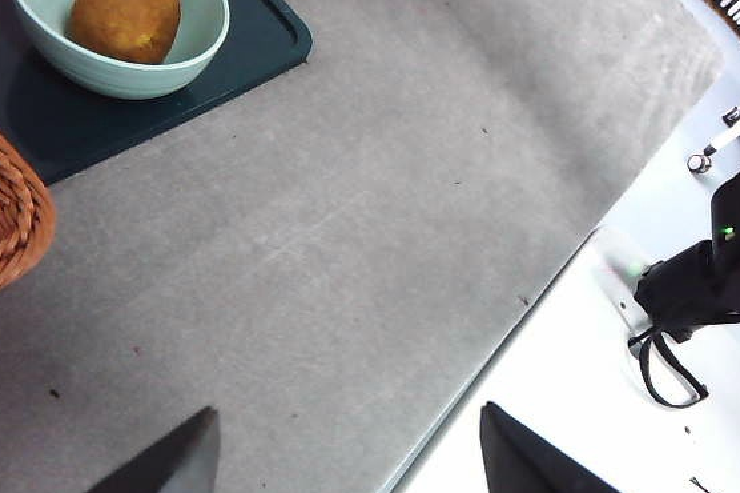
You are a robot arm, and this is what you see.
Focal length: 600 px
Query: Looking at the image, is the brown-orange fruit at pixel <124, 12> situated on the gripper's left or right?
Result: left
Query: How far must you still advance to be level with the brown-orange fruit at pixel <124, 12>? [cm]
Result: roughly 27.6 cm
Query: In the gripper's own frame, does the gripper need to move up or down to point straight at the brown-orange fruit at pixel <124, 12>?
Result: up
